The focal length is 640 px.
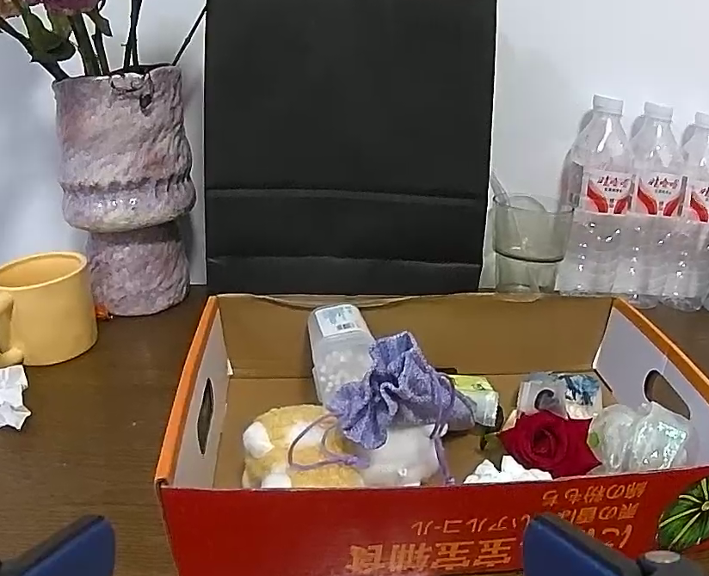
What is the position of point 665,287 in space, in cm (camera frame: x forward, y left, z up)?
(67.2, -35.4, 0.8)

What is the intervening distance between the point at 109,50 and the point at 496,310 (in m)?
0.476

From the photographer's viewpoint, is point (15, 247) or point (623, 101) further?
point (15, 247)

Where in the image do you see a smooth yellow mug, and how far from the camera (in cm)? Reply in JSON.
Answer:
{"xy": [40, 311], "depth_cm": 49.6}

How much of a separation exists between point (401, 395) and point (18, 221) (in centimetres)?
57.1

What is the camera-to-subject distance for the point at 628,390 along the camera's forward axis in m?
0.465

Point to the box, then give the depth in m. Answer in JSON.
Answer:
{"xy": [462, 543], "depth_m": 0.293}

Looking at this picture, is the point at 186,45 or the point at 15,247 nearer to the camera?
the point at 186,45

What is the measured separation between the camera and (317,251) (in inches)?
22.97

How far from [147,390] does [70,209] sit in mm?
208

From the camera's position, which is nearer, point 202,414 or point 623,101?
point 202,414

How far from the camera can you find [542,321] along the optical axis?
19.78 inches

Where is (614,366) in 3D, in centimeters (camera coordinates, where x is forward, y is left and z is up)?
(49.2, -21.3, -6.0)

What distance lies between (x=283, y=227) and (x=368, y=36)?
0.613 feet

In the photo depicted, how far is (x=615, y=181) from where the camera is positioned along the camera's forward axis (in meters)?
0.620

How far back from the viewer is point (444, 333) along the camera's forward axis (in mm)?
499

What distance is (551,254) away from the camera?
2.073ft

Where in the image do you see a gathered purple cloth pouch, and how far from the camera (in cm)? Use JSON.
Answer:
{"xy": [393, 389], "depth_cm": 31.5}

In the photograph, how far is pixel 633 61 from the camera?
24.62 inches

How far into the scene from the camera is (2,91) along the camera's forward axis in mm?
634

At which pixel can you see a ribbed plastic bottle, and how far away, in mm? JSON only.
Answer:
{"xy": [342, 346], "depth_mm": 416}

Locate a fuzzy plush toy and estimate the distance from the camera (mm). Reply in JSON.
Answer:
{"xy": [303, 453], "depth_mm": 320}

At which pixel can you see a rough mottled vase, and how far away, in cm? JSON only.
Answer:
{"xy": [126, 199], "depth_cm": 55.6}
